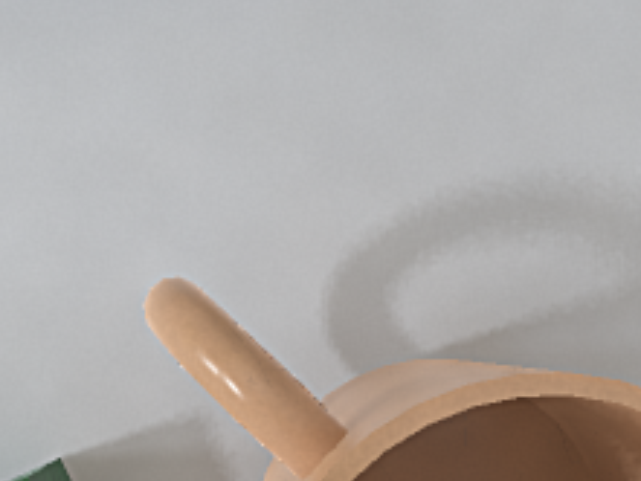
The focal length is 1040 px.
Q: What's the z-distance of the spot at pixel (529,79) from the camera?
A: Roughly 23.4 cm
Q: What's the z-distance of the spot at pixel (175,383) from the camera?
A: Roughly 22.3 cm
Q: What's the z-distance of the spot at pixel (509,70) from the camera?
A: Roughly 23.4 cm
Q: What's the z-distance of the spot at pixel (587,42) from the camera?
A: Roughly 23.5 cm
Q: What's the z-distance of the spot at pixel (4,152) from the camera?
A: Roughly 22.6 cm
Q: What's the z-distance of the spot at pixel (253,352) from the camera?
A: Roughly 14.6 cm
